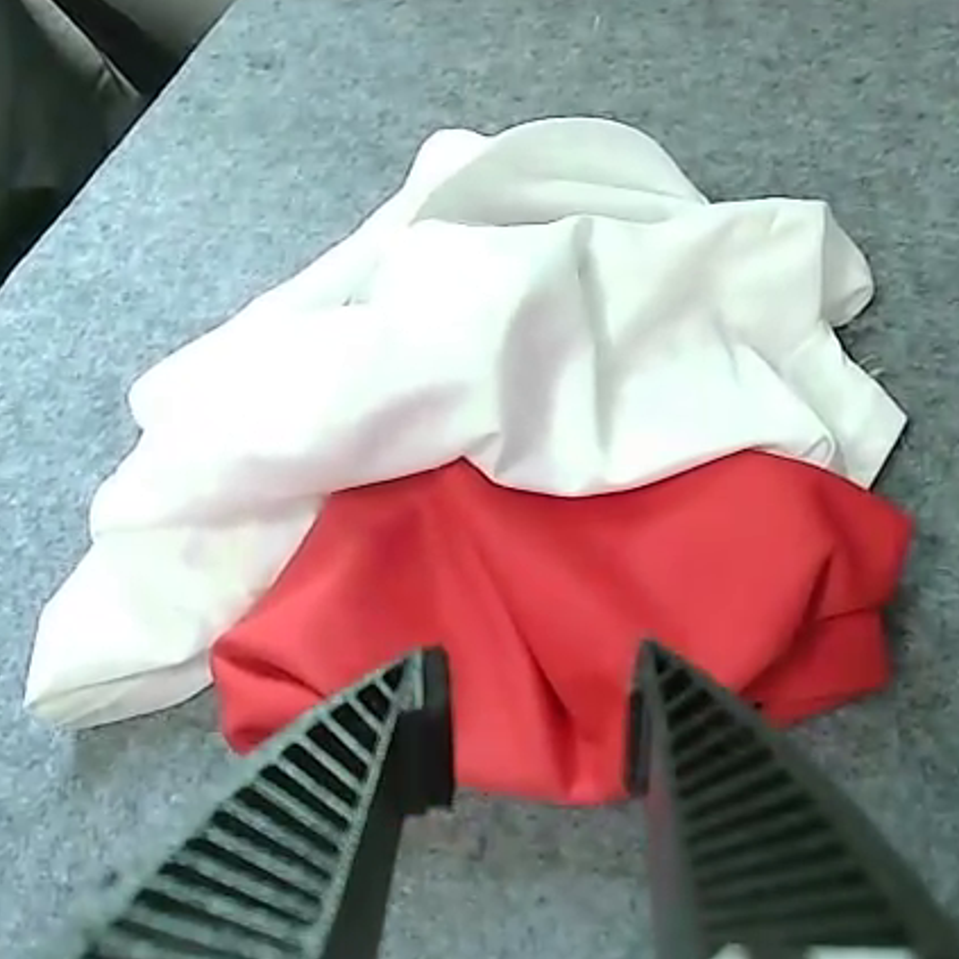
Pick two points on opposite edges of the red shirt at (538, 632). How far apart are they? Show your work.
True span ≈ 18.4 cm
Endpoints: (215, 645), (888, 619)
Apparent span = sqrt((888 - 215)^2 + (645 - 619)^2) = 674 px
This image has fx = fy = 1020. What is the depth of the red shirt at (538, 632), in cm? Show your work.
Distance = focal length * true span / apparent span = 1020 * 18.4 / 674 = 27.8 cm
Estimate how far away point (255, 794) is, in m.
0.103
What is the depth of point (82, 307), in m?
0.439
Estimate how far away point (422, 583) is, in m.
0.297
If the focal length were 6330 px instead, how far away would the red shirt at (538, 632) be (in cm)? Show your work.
Distance = focal length * true span / apparent span = 6330 * 18.4 / 674 = 172.8 cm
